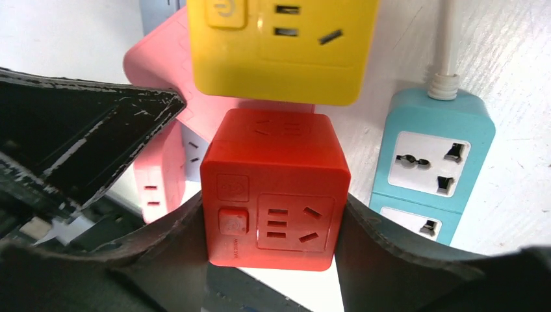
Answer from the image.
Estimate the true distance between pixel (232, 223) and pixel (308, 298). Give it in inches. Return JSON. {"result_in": 8.6}
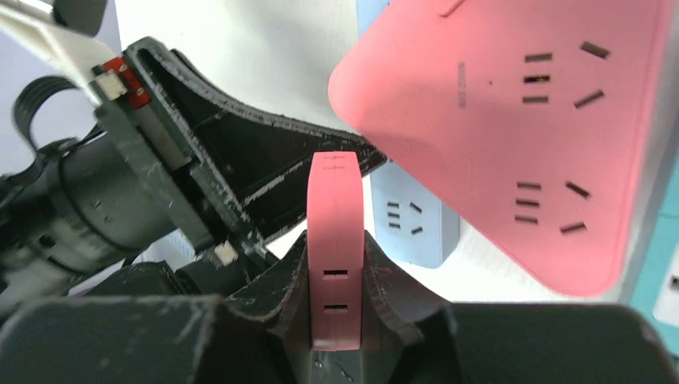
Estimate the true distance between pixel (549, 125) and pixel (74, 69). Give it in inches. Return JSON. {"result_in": 6.4}
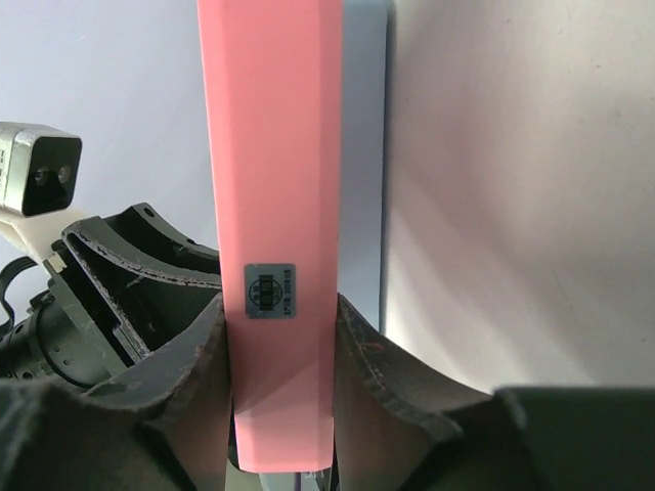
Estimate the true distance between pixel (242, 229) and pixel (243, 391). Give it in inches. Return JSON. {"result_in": 1.9}
